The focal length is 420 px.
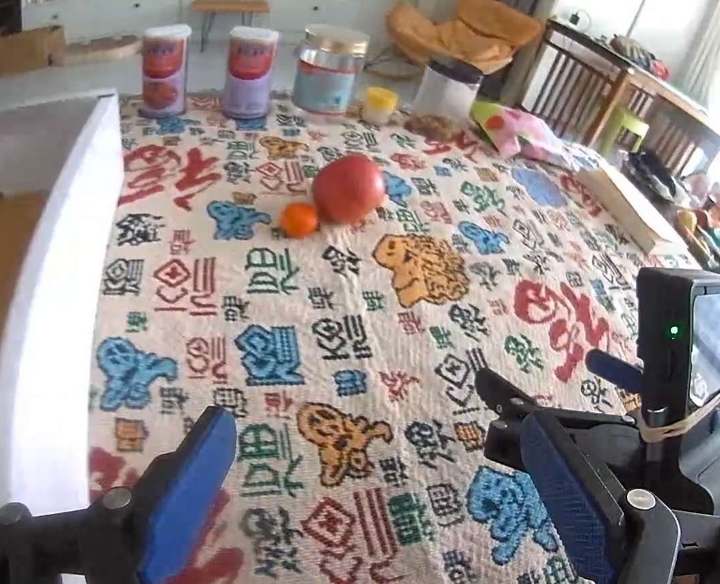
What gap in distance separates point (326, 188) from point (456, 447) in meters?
0.243

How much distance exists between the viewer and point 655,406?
0.123 metres

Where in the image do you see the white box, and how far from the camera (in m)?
(44,286), 0.172 m

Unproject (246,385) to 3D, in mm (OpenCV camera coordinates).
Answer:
(-76, 62, 267)

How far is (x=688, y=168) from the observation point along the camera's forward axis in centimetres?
236.8

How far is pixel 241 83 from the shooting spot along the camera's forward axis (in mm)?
470

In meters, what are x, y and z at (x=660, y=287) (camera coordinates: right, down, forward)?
(0.112, -0.002, 0.126)

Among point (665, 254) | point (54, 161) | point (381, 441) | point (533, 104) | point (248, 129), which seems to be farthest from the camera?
point (533, 104)

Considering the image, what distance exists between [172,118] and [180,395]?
0.405 metres

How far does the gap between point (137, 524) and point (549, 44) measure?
271.7 centimetres

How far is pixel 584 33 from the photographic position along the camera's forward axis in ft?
5.740

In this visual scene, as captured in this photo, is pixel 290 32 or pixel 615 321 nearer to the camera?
pixel 615 321

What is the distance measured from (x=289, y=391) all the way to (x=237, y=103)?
39.9 cm

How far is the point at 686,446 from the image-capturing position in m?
0.116

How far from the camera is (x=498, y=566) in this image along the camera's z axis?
0.694 ft

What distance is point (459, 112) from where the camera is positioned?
576mm

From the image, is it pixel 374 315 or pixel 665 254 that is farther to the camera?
pixel 665 254

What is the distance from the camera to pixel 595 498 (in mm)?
70
